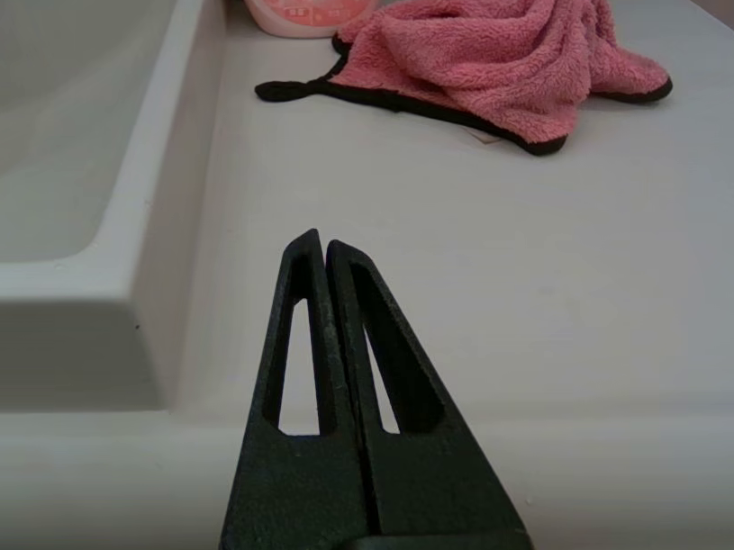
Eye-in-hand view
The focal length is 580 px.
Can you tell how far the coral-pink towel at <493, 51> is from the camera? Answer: around 31.1 cm
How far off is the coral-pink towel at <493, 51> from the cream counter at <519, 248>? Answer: around 11.5 cm
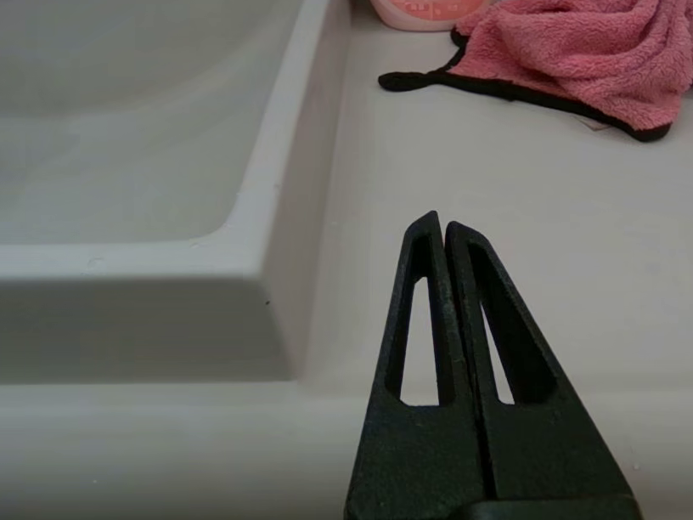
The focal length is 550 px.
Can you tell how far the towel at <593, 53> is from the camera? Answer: around 28.8 cm
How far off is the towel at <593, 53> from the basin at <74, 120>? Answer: around 38.9 cm
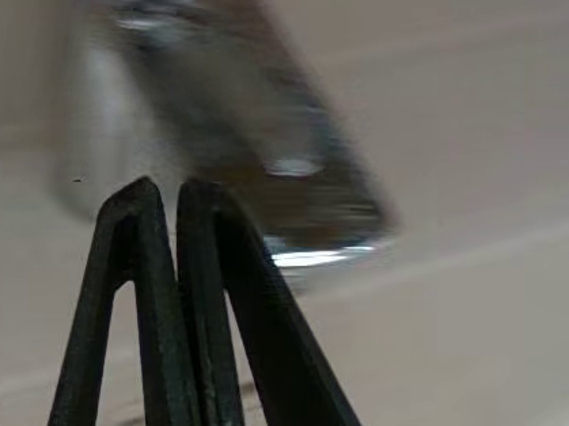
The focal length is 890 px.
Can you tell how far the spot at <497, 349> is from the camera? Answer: around 40.0 cm
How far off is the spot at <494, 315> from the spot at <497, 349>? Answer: around 1.9 cm
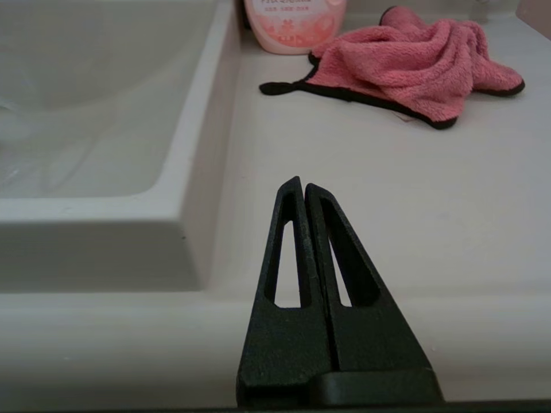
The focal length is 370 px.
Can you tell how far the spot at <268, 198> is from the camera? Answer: around 24.7 cm
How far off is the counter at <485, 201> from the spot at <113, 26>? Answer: around 39.8 cm
